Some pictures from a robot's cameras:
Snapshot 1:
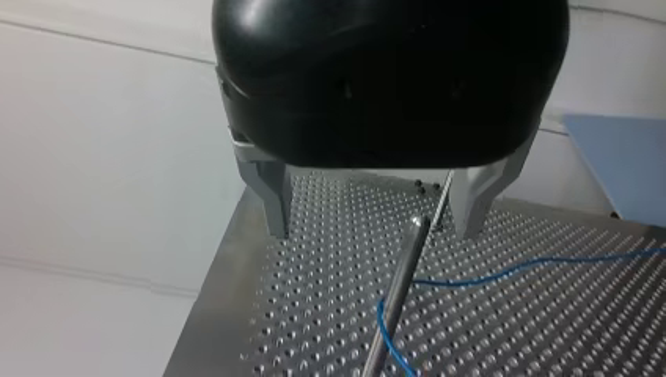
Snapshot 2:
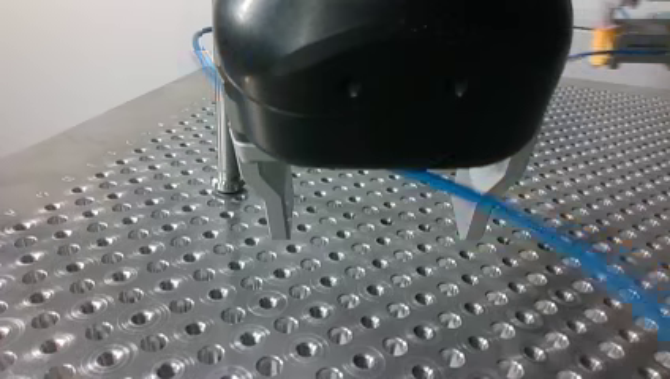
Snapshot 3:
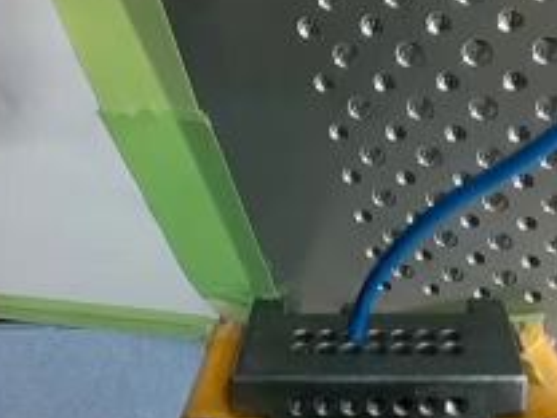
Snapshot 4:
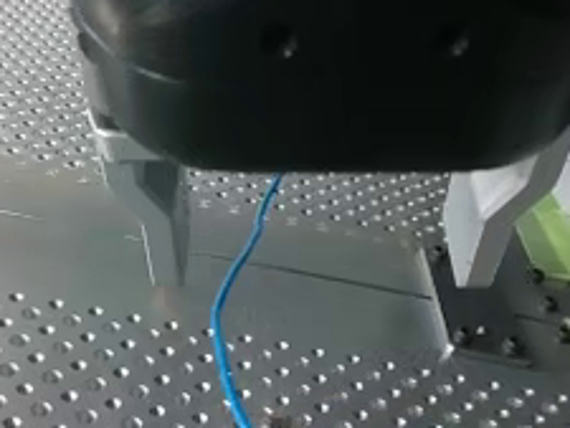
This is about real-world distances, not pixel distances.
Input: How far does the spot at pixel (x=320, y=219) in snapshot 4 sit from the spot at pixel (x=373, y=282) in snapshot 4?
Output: 69 mm.
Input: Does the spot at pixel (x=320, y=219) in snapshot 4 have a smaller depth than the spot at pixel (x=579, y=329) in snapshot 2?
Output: No.
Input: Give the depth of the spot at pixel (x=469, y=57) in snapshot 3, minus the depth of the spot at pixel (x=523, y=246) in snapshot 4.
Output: -323 mm.
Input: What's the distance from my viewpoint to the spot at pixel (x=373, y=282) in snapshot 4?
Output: 481 mm.
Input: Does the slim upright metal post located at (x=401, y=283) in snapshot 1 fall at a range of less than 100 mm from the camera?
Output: No.
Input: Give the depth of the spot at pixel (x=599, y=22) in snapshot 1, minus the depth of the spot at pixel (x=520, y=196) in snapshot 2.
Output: 904 mm.
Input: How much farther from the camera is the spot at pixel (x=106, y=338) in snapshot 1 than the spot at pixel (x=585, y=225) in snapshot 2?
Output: 928 mm.
